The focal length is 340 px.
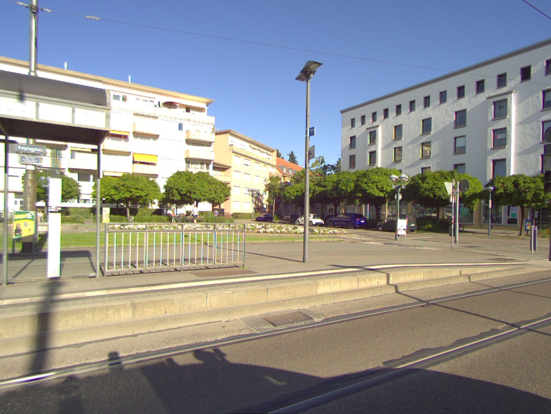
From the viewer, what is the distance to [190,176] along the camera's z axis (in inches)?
1360

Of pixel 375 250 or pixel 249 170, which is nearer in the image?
pixel 375 250

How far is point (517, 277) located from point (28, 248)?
1311 centimetres

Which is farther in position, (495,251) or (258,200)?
(258,200)

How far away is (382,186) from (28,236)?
3183 centimetres

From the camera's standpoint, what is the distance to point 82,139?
560 cm

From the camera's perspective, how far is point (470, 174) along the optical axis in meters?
33.1

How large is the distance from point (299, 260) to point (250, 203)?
6206cm

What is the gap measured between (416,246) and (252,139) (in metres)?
60.4

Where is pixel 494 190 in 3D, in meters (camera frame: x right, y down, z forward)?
(17.65, -1.31, 28.41)

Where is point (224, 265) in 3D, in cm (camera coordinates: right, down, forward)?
(-111, 120, 722)

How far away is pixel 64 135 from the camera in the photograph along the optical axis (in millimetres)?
5495

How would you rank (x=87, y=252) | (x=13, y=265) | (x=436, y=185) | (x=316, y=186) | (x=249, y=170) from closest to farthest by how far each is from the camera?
(x=13, y=265) < (x=87, y=252) < (x=436, y=185) < (x=316, y=186) < (x=249, y=170)

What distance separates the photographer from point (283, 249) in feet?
36.4

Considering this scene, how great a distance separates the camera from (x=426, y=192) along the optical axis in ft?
111

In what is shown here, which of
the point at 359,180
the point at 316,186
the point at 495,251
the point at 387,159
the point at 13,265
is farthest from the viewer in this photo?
the point at 387,159

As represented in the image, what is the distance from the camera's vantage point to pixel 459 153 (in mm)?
40902

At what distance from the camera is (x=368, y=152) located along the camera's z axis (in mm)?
52302

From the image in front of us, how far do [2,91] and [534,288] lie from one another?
975 cm

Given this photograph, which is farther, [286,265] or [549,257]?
[549,257]

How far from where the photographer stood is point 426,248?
14.7 m

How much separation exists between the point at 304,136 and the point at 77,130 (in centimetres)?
502

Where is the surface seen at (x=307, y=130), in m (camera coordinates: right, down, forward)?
(0.77, -1.79, 8.40)
